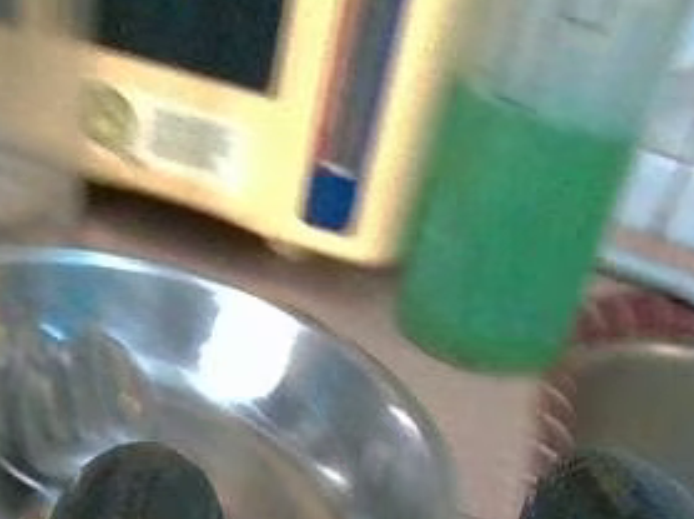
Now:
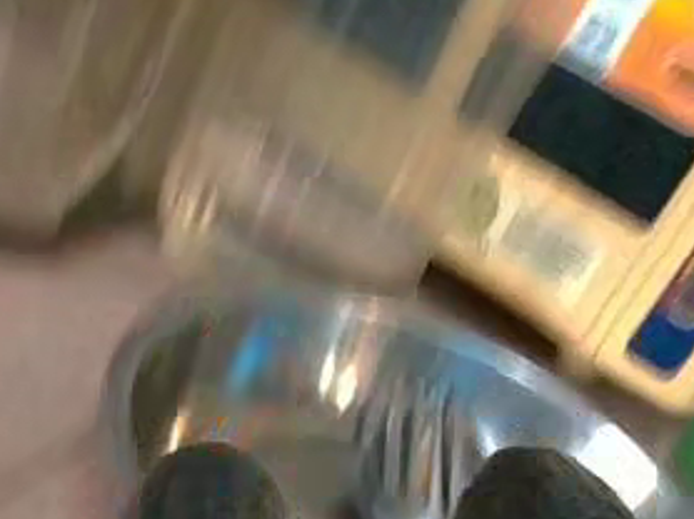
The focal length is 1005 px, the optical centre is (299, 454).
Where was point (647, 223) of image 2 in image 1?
[267, 85]
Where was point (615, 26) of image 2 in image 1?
out of view
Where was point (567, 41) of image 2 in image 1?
out of view
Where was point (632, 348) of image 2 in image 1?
[310, 213]
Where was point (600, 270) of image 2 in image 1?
[248, 146]
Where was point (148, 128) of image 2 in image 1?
out of view
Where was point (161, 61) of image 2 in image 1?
out of view
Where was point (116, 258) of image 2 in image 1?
out of view
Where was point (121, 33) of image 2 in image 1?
out of view
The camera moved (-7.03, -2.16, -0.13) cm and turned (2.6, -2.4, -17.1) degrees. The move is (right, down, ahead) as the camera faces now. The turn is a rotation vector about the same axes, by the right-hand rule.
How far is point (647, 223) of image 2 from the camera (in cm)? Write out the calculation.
Same point in image 1: (267, 85)
Lens distortion: small
Corrected for the turn = (267, 85) rotated by (-2.6, 2.4, 17.1) degrees = (410, 148)
Disparity in x = 410 − 647 = -237 px
Pixels from centre = 410 − 299 = 111 px
Depth = (focal length × move right − pixels from centre × move ahead) / disparity = (1005 × (-7.03) − 111 × (-0.13)) / (-237) = (-7065.15 − (-14.43)) / (-237) = -7050.72 / (-237) = 29.7 cm
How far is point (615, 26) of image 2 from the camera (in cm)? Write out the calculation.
Same point in image 1: out of view, so can't triangulate
Depth by eye ≈ 28.4 cm
